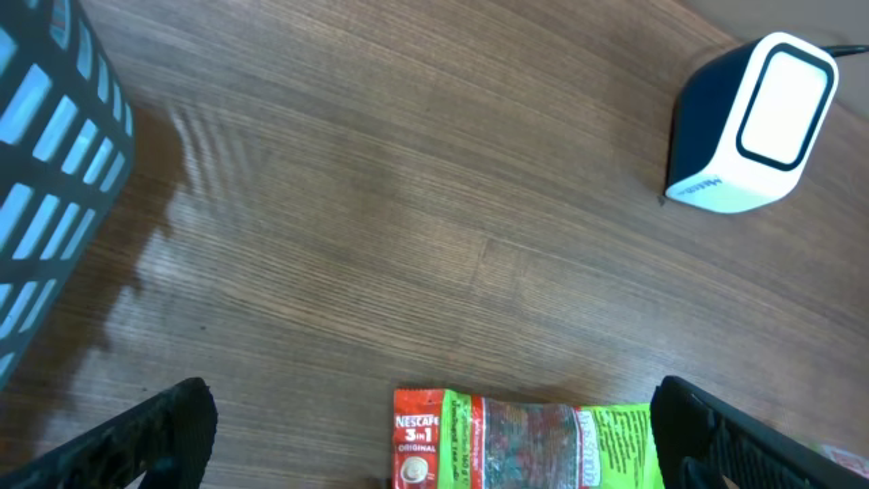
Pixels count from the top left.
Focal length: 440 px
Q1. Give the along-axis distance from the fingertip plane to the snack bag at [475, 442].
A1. Looks like 0.138 m.

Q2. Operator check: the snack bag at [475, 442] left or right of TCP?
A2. It's right for the snack bag at [475, 442].

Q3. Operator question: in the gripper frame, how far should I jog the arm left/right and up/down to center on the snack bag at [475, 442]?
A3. Move 0.027 m to the right and 0.178 m down.

